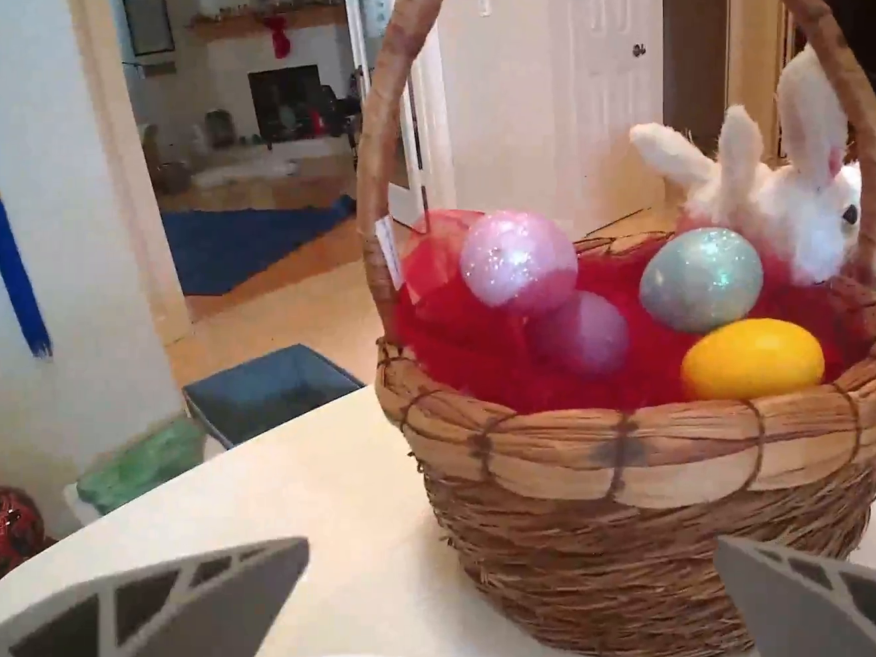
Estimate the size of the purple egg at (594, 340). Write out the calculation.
True size ≈ 3.5 cm
Edge pixels: (558, 310), (623, 364)
Apparent size = √((623 - 558)² + (364 - 310)²) = 85 px
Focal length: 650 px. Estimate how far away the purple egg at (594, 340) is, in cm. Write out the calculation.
Depth = focal length × true size / apparent size = 650 × 3.5 / 85 = 26.8 cm
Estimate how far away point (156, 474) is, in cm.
119.5
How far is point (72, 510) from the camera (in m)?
1.290
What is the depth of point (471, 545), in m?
0.261
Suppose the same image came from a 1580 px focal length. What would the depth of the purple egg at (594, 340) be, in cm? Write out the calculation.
Depth = focal length × true size / apparent size = 1580 × 3.5 / 85 = 65.1 cm
